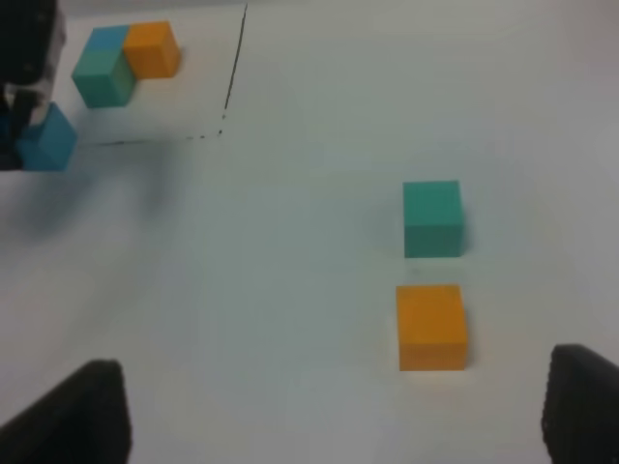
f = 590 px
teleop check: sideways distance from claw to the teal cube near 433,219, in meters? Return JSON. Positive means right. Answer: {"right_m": 0.087}
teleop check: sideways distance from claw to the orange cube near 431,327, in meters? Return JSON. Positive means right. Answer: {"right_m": 0.074}
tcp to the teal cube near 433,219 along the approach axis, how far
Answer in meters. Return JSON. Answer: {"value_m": 0.263}
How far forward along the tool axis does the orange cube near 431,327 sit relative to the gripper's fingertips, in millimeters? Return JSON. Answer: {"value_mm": 198}
